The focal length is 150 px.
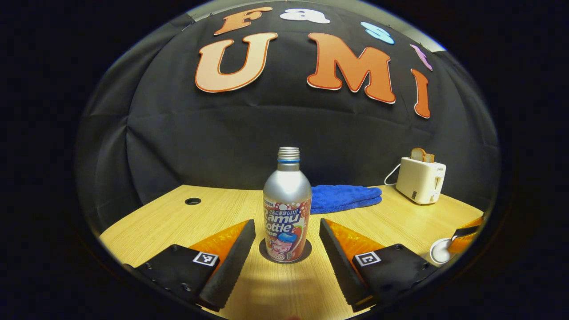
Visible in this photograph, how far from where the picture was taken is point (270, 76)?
0.37 metres

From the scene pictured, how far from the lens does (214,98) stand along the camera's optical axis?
38.0 centimetres

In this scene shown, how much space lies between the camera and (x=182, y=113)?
15.20 inches

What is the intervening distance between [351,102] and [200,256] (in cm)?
53.5

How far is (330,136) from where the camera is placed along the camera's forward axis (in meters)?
0.46

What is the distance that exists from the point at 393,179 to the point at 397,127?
0.28m

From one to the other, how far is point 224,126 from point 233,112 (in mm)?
63

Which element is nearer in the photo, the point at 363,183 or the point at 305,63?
the point at 305,63

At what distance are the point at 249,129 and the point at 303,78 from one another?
25.9 cm

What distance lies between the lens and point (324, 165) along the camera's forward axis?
49.6cm

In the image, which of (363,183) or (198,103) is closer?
(198,103)

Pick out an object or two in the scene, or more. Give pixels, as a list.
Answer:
- pale wooden table (213, 214)
- dark round coaster (306, 251)

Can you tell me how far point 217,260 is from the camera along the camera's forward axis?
63mm

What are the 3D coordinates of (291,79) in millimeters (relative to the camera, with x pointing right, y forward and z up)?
(22, 383, 304)

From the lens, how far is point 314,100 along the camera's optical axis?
406 millimetres

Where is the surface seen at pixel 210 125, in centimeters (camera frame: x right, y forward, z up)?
(-25.1, 42.0, 14.5)

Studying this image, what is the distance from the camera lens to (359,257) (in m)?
0.06
